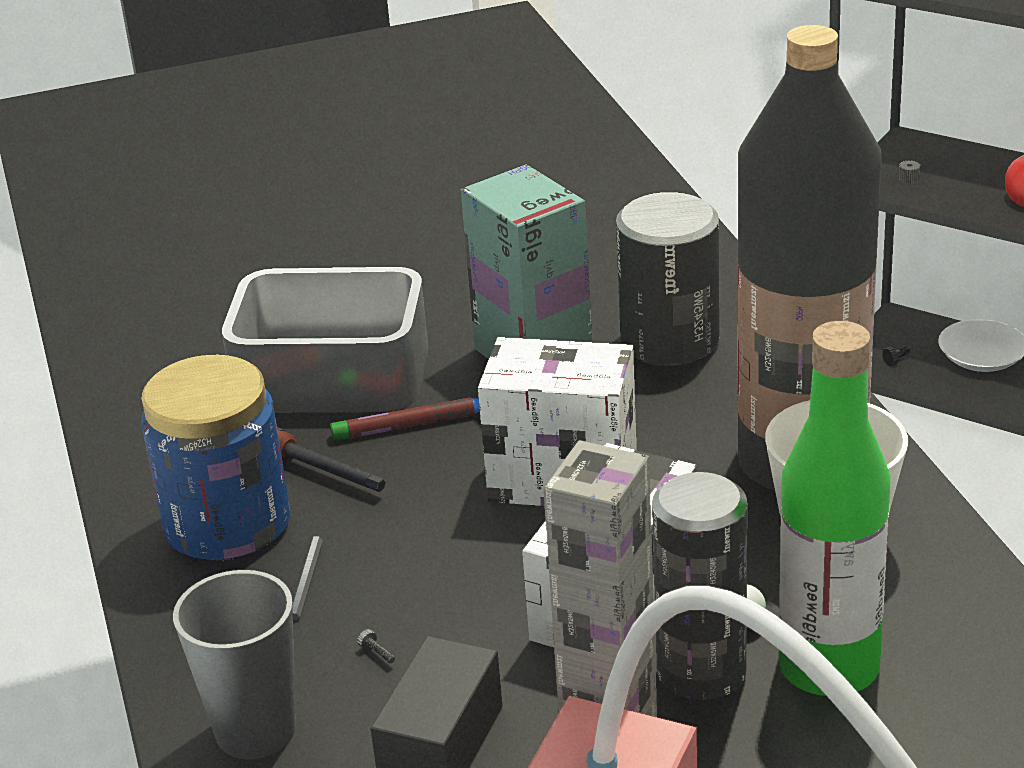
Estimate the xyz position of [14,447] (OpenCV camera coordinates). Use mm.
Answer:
(-755, 96, 2940)

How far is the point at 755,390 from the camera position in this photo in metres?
1.27

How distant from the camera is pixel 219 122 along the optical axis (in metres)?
1.82

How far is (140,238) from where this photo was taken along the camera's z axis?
164.6cm

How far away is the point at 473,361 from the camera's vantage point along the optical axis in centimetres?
145.4

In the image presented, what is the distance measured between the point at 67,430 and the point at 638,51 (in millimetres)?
2735

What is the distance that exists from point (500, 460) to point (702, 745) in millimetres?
265

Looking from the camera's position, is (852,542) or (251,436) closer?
(852,542)

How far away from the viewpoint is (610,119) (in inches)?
69.94

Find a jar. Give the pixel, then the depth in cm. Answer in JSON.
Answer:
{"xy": [215, 457], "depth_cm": 122.2}

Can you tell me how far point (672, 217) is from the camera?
54.84 inches

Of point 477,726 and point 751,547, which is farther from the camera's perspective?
point 751,547

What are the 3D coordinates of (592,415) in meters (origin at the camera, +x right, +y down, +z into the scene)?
(0.052, 0.020, 1.250)

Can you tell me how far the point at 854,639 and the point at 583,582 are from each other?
0.639 ft

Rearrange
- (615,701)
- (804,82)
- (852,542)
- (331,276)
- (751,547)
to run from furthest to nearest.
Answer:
1. (331,276)
2. (751,547)
3. (804,82)
4. (852,542)
5. (615,701)

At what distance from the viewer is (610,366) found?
1.27 metres

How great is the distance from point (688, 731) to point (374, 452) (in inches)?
16.40

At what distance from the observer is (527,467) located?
1.28m

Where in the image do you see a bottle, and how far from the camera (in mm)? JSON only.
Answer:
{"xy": [801, 235], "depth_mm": 1183}
